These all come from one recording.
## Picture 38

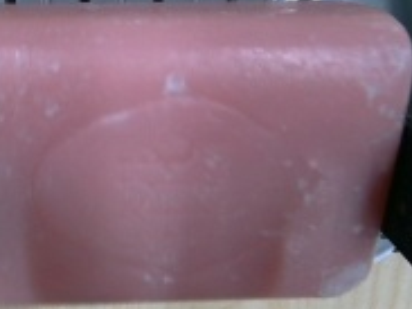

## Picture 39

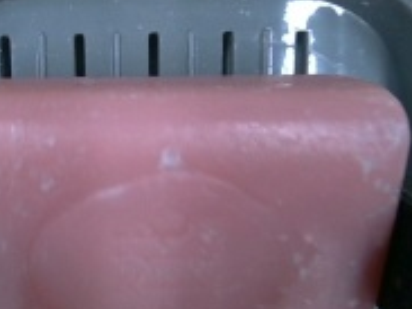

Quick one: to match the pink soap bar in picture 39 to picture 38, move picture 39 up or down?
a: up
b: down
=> a
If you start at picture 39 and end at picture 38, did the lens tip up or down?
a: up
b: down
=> b
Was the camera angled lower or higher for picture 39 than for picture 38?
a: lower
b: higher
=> b
